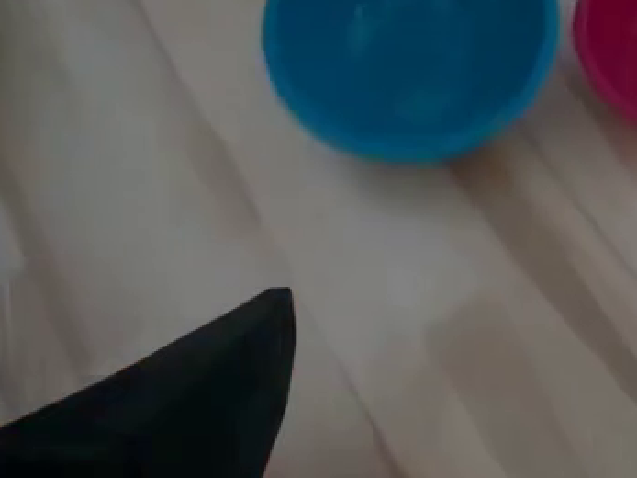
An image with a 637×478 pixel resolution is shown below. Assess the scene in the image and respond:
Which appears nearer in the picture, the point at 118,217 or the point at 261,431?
the point at 261,431

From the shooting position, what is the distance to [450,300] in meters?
0.329

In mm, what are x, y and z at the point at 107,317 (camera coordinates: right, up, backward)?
(-122, -45, -381)

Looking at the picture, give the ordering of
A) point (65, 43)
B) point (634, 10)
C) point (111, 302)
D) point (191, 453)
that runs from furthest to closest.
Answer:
1. point (65, 43)
2. point (111, 302)
3. point (634, 10)
4. point (191, 453)

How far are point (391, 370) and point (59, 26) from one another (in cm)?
31.9

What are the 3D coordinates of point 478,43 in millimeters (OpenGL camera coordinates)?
(93, 114, -335)

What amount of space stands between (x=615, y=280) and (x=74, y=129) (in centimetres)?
34.6

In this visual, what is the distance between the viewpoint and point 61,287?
39.3 centimetres

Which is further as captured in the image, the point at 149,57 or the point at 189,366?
the point at 149,57

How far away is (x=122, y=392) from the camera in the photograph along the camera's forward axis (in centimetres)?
7.2

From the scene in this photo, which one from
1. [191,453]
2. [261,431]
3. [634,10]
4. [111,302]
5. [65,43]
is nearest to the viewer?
[191,453]

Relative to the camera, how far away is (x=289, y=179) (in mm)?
367

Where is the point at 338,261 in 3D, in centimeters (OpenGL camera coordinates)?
(1.3, -1.3, -35.0)

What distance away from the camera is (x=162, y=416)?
0.068 metres

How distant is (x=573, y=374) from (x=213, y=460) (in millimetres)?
273

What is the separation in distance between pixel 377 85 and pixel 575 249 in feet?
0.498

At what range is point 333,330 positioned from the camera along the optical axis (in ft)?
1.128

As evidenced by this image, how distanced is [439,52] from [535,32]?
7.4 centimetres

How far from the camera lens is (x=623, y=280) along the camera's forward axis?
0.306 m

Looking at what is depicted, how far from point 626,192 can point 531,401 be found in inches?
5.04

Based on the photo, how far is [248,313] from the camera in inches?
3.83

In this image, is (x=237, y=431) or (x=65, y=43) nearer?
(x=237, y=431)

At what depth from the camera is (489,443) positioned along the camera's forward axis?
31.1 centimetres
